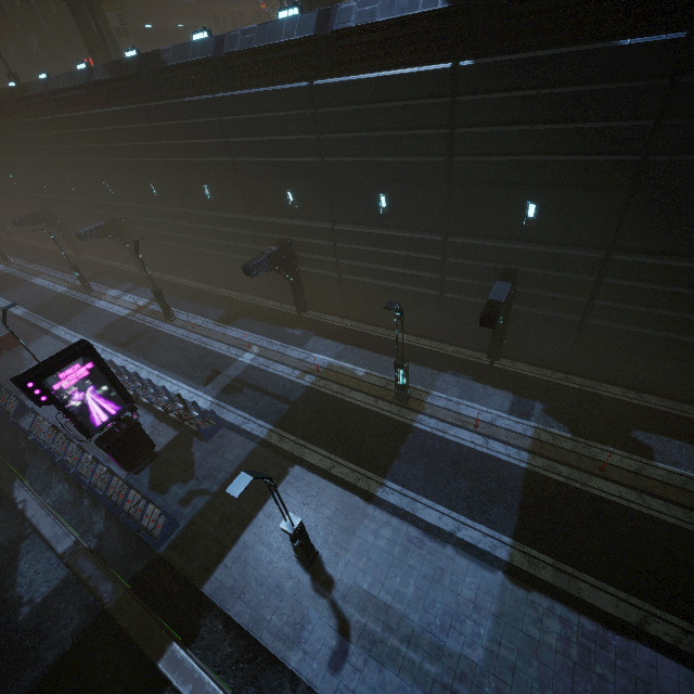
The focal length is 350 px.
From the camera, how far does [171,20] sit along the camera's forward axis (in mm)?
39531

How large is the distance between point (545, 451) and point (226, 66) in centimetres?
2187

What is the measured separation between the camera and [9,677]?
1083cm

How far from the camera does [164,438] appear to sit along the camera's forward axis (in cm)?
1608

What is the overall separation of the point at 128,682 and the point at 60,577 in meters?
5.10

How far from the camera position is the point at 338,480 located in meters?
13.4

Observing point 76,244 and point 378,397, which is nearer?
point 378,397

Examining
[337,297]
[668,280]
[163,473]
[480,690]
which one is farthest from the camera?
[337,297]

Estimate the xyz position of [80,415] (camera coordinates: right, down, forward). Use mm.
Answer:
(-9506, 2459, 12391)

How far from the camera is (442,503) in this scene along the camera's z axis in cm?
1226

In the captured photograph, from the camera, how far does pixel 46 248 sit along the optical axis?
40062mm

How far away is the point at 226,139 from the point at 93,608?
21.2 metres

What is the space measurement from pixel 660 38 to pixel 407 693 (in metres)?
18.0

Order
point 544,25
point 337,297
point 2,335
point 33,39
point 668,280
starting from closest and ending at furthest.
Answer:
point 544,25 < point 668,280 < point 337,297 < point 2,335 < point 33,39

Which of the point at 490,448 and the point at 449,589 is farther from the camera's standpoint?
the point at 490,448

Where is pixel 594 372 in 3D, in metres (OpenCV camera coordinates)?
(11.11, 1.14, 15.55)

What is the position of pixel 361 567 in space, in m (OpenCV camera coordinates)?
(0.47, 7.01, 11.02)

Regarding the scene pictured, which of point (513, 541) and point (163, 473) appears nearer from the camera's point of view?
point (513, 541)

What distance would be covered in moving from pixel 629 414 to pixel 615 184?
29.4 feet

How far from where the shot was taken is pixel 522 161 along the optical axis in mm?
12109

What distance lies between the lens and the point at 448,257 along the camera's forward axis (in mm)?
15820

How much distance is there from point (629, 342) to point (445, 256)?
321 inches

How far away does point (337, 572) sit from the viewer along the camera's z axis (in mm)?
11008
